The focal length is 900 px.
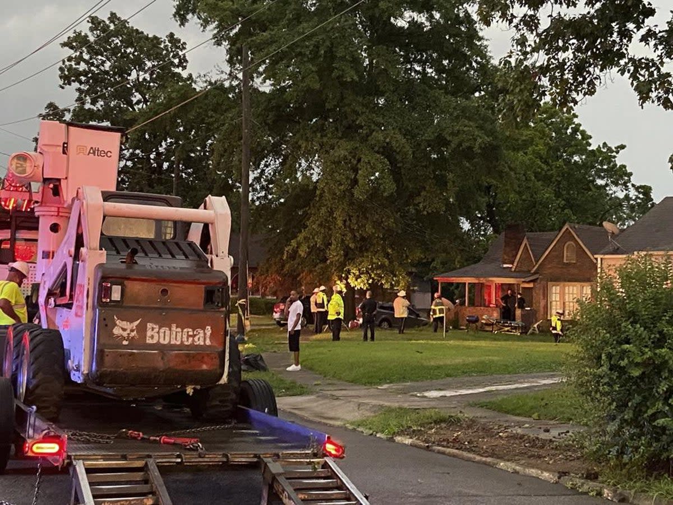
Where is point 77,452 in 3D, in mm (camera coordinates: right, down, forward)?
(-1798, 1389, 6258)

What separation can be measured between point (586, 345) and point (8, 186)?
7.57 meters

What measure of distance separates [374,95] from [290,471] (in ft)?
109

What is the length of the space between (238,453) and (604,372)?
414cm

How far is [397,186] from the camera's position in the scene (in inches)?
1555

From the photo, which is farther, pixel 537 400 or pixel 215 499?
pixel 537 400

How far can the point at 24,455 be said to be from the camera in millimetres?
7445

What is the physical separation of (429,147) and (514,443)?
89.5 feet

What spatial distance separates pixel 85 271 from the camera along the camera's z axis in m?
7.57

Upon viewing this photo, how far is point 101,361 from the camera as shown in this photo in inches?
285

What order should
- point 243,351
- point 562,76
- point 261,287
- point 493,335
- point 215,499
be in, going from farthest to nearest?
1. point 261,287
2. point 493,335
3. point 243,351
4. point 562,76
5. point 215,499

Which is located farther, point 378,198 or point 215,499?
point 378,198

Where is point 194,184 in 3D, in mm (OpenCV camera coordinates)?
(-8645, -4126, 55000)

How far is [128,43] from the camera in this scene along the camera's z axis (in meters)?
59.3

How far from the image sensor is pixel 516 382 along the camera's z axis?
57.4 ft

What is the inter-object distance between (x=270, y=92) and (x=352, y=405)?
84.3 ft

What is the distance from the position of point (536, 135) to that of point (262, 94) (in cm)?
2250

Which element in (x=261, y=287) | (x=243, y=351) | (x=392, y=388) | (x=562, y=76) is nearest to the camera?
(x=562, y=76)

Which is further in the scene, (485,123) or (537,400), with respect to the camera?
(485,123)

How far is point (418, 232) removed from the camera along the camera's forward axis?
4078cm

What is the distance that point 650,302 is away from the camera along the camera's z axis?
8898 mm

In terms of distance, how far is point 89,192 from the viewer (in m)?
8.12

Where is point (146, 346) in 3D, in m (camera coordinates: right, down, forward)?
(-1.55, 0.77, 7.34)
